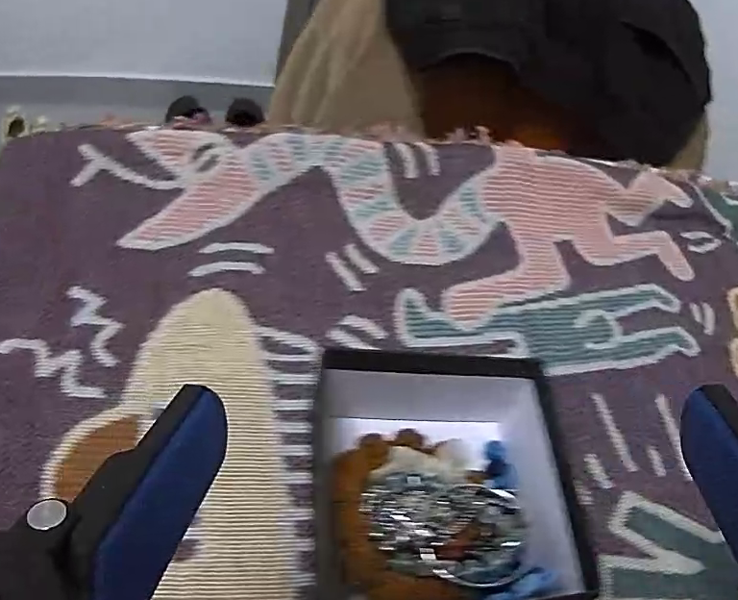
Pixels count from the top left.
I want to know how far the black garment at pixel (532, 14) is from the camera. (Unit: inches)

22.1

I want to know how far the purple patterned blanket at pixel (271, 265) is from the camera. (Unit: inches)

14.0

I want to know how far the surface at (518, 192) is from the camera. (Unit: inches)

17.0

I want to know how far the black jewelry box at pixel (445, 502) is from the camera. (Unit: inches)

9.6

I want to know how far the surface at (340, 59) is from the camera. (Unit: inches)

22.2

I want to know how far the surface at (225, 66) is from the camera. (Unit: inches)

64.1

